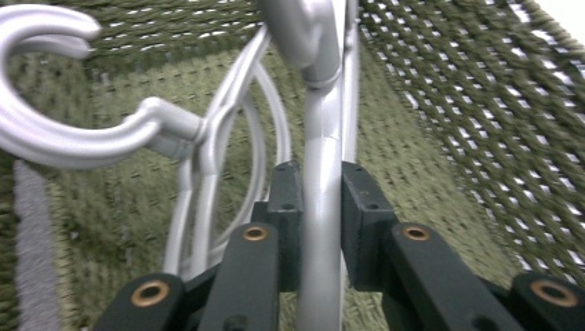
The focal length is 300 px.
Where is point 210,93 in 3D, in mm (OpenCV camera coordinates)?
(-69, -60, 249)

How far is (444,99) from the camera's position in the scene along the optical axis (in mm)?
226

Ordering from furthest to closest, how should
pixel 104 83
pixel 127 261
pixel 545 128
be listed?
pixel 104 83 → pixel 127 261 → pixel 545 128

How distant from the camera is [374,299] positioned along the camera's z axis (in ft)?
0.621

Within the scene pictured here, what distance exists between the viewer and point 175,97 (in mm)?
245

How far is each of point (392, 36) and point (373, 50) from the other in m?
0.026

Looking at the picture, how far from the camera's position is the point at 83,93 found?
211 millimetres

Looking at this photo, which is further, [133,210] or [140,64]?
[140,64]

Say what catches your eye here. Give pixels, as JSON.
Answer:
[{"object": "silver hanger", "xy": [320, 138]}]

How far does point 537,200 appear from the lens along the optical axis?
18.6 centimetres

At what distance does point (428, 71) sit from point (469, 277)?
21.4cm

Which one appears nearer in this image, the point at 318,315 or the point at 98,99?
the point at 318,315

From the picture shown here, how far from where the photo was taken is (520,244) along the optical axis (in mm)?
205

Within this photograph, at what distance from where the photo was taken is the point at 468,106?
0.210 meters

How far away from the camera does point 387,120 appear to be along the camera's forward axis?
247 mm

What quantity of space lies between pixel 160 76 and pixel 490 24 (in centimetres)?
24.3

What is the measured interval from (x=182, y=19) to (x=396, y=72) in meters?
0.183

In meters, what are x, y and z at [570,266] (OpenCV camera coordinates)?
(0.169, 0.062, 0.181)
